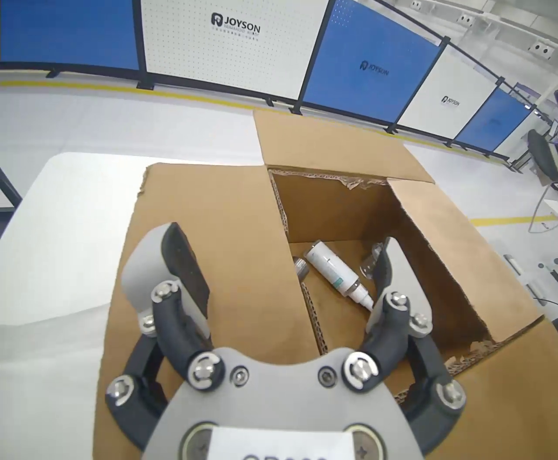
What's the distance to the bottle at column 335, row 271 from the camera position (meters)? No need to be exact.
Roughly 0.3 metres.

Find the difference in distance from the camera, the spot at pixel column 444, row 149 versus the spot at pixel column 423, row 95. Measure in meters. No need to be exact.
Depth difference is 0.6 metres.

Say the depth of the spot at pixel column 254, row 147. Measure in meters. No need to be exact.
It's 1.7 metres away.

